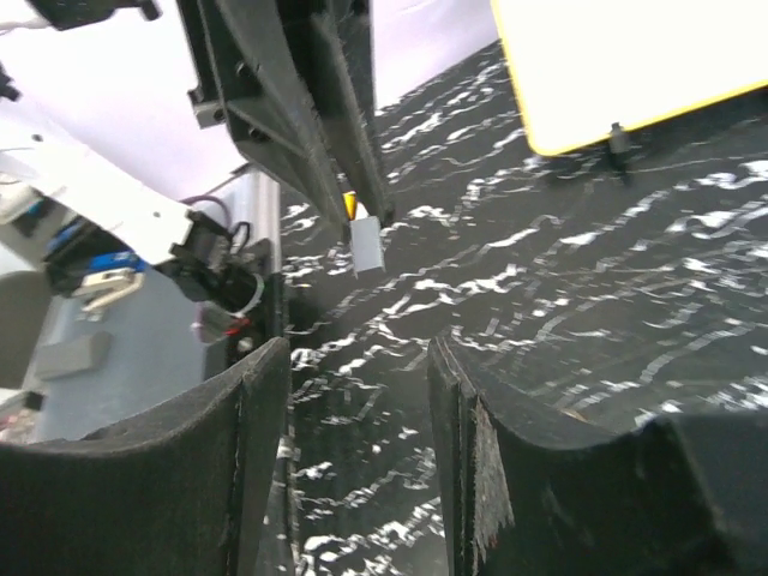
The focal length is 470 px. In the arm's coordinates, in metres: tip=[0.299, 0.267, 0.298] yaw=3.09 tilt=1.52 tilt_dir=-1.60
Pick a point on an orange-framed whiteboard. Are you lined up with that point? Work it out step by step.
Orange-framed whiteboard: at (595, 65)
Spot straight below the gripper: (545, 511)
Gap right in the image ~ 0.150 m
Gap up in the image ~ 0.374 m
Image right, in the arm's axes = (cos(yaw), sin(yaw)) = (cos(3.09), sin(3.09)) = (-0.999, 0.052)
Image up, in the arm's axes = (-sin(yaw), cos(yaw)) = (-0.052, -0.999)
Move = gap right * image right + gap up * image up = 0.150 * (-0.999, 0.052) + 0.374 * (-0.052, -0.999) = (-0.169, -0.366) m
New position = tip + move = (0.299, 0.267) + (-0.169, -0.366) = (0.130, -0.099) m
Length of the move = sqrt((-0.169)**2 + (-0.366)**2) = 0.403 m
Lined up (within 0.02 m)? 0.403 >= 0.02, so no
